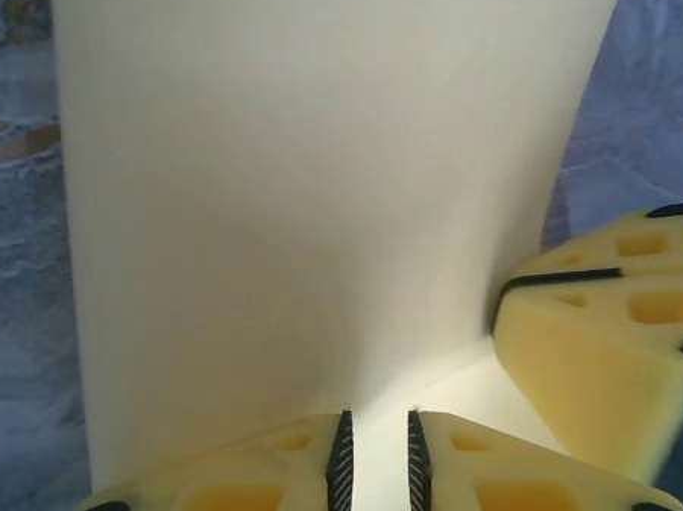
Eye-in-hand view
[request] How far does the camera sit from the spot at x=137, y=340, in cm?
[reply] 7.5 centimetres.
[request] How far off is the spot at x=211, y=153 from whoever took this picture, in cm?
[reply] 7.3 centimetres.
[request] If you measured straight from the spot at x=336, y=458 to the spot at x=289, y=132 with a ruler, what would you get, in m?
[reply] 0.042 metres.
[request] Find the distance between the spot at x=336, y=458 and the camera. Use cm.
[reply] 7.4 centimetres.
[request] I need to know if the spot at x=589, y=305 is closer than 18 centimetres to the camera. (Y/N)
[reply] Y.
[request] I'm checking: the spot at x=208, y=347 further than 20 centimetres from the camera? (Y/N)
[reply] N.
